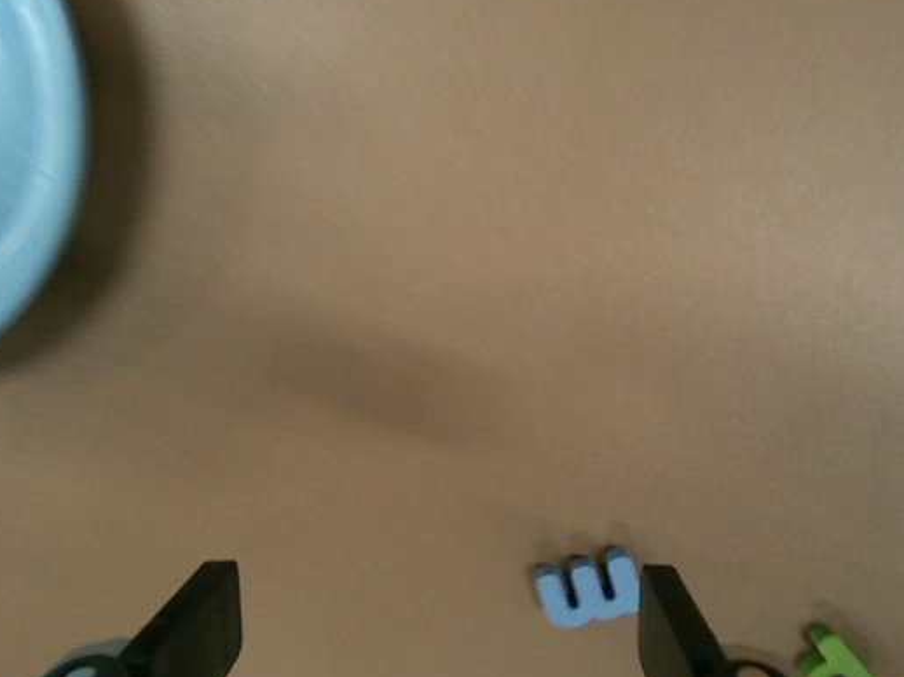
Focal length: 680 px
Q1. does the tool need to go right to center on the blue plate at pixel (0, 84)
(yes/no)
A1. No.

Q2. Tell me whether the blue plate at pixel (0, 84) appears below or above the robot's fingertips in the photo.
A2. In the photo, the blue plate at pixel (0, 84) is above the robot's fingertips.

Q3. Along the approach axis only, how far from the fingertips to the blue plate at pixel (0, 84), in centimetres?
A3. 6.8 cm from the fingertips.

